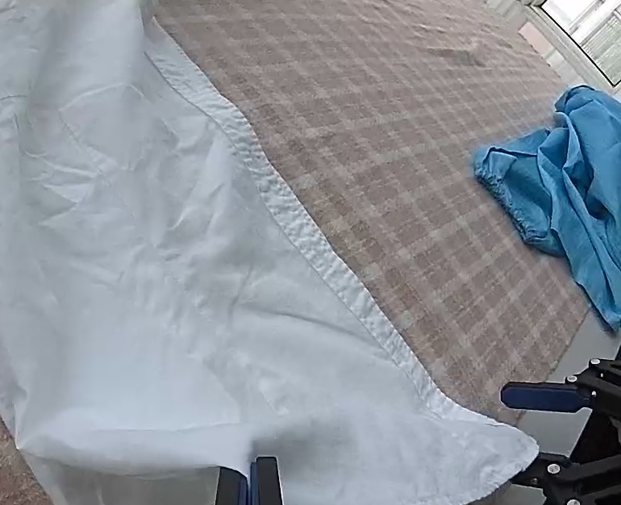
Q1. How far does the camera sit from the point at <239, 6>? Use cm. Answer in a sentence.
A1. The distance between the lens and the point at <239, 6> is 46.0 cm.

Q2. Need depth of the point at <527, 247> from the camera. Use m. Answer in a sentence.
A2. The range from the camera to the point at <527, 247> is 0.473 m.

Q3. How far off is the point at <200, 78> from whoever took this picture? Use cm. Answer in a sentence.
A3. The distance from the camera to the point at <200, 78> is 34.2 cm.

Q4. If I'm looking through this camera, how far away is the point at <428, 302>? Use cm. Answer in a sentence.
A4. The range from the camera to the point at <428, 302> is 35.1 cm.

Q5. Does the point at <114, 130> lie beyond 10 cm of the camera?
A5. Yes.

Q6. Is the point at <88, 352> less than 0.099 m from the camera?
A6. No.

